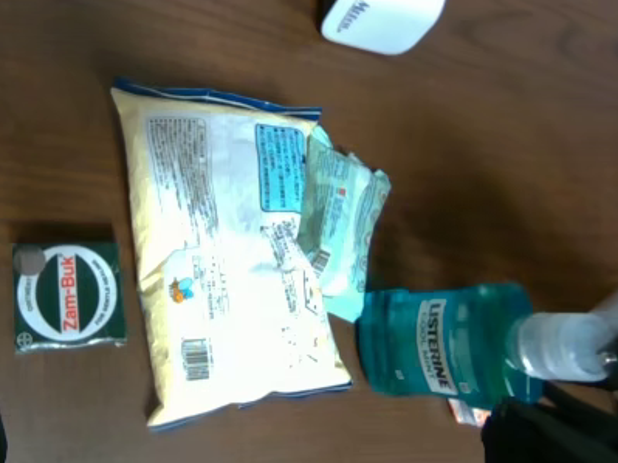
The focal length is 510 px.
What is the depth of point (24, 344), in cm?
28.2
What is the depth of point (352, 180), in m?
0.363
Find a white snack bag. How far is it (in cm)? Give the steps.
Pixel: (233, 310)
Endpoints: (214, 92), (249, 401)
Apparent size = √((249 − 214)² + (401 − 92)²) = 311 px
Real size ≈ 19.4 cm
Depth = focal length × real size / apparent size = 510 × 19.4 / 311 = 31.8 cm
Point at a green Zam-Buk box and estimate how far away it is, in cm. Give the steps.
Pixel: (68, 273)
Endpoints: (16, 298), (121, 291)
Apparent size = √((121 − 16)² + (298 − 291)²) = 105 px
Real size ≈ 5.8 cm
Depth = focal length × real size / apparent size = 510 × 5.8 / 105 = 28.2 cm
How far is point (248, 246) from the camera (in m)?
0.301
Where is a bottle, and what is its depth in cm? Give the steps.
Pixel: (437, 336)
Endpoints: (444, 291), (451, 396)
Apparent size = √((451 − 444)² + (396 − 291)²) = 105 px
Real size ≈ 6.3 cm
Depth = focal length × real size / apparent size = 510 × 6.3 / 105 = 30.6 cm
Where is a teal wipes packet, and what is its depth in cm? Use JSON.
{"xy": [347, 189], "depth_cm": 36.0}
